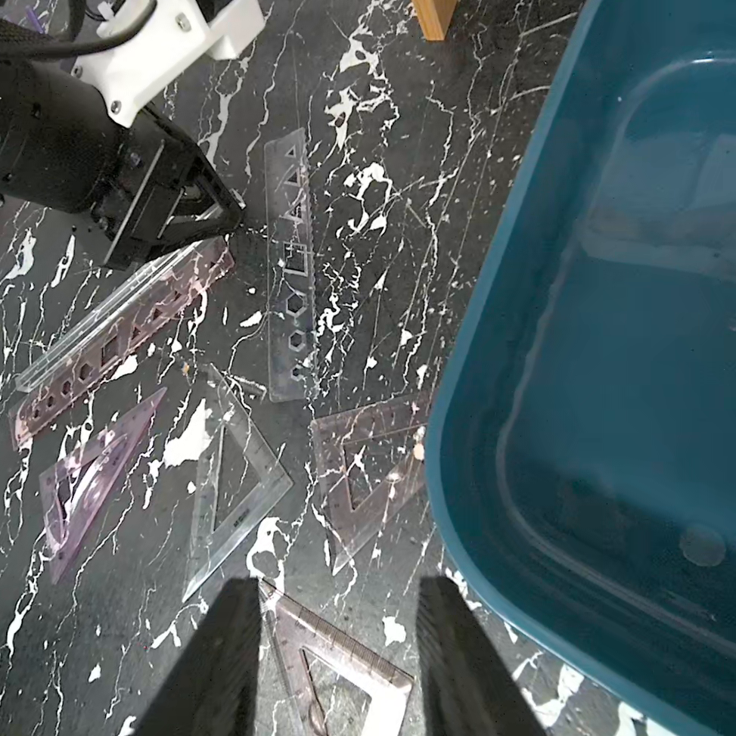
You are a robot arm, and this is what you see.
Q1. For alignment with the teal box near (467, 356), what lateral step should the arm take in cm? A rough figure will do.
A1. right: 4

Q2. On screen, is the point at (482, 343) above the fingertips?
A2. Yes.

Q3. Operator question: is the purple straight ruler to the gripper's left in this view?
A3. Yes.

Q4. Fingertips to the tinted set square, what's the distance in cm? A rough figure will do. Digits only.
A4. 17

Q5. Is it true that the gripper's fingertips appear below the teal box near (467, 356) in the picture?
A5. Yes.

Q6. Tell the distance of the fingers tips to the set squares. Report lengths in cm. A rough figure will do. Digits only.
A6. 20

